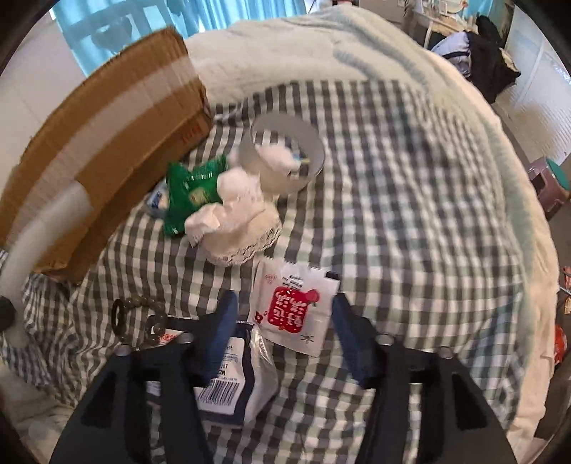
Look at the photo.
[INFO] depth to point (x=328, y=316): 14.8 centimeters
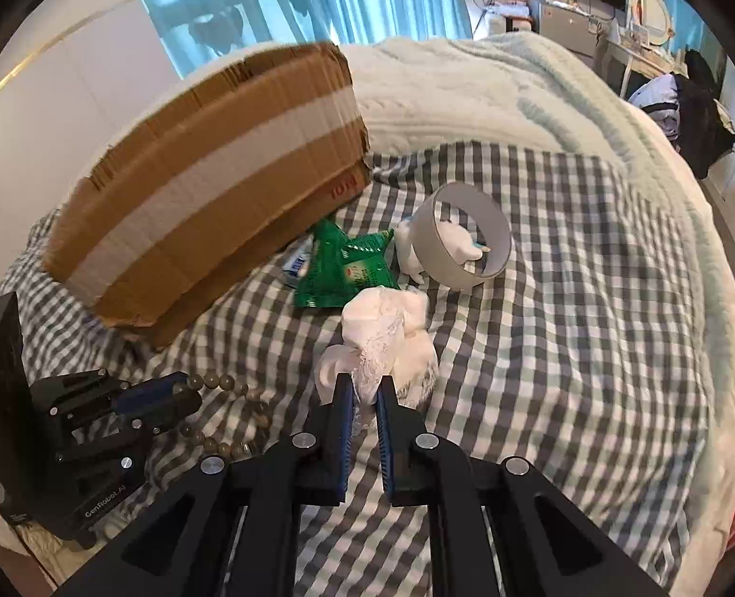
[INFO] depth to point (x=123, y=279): 15.5 centimeters
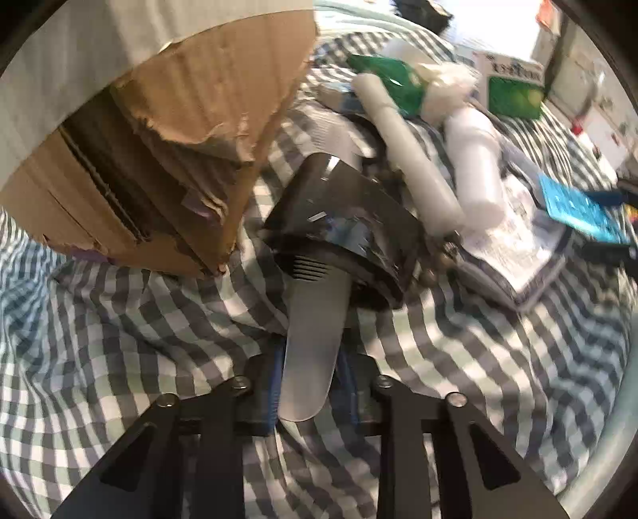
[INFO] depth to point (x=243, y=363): 10.5 centimeters
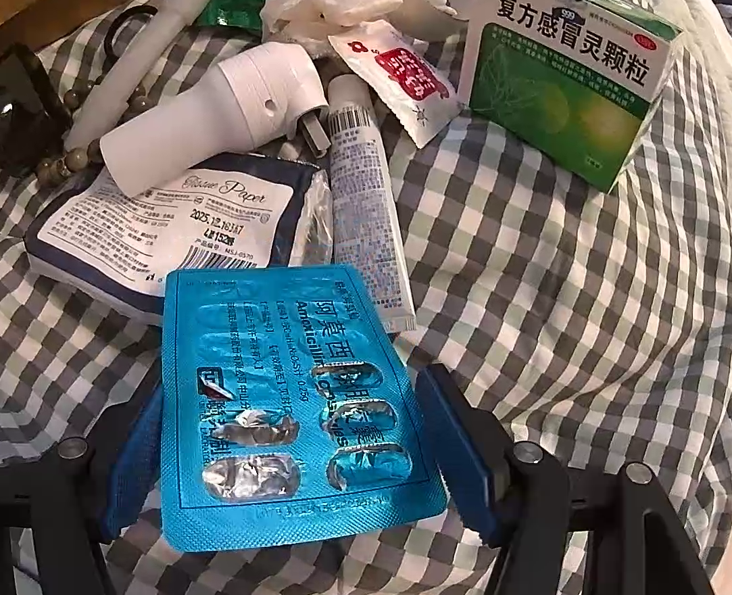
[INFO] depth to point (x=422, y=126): 17.0 centimeters
